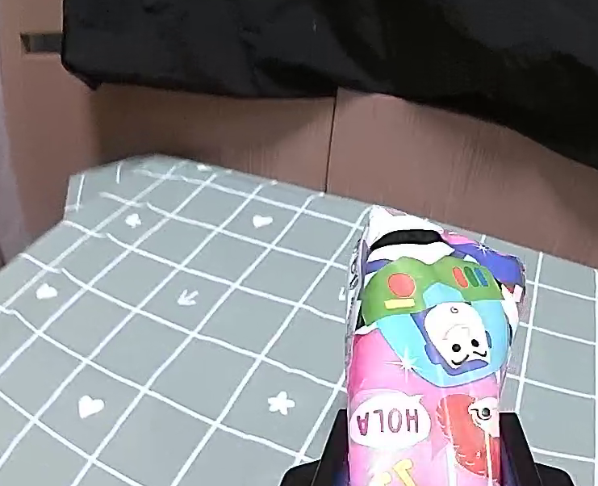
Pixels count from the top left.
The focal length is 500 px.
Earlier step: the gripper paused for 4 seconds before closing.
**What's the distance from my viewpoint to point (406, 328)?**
about 10.4 cm

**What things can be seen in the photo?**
Cartoon-printed packet, gripper, grid-patterned cloth, black fabric, brown panels

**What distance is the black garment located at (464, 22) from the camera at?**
about 28.7 cm

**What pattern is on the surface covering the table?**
White grid lines with small hearts and other shapes

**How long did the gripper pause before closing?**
4 seconds

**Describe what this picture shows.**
A black gripper holds a colorful cartoon-printed packet over a grey-green surface with white lines, with brown panels and black fabric behind it.

